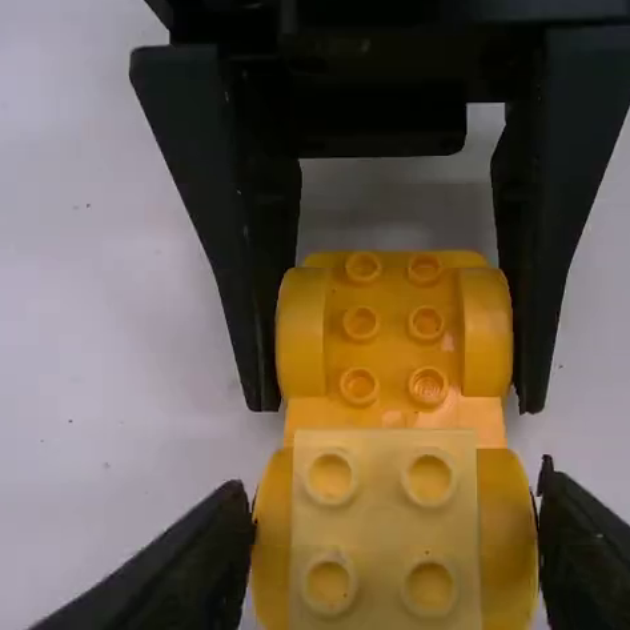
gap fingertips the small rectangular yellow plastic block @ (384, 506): 0.6 centimeters.
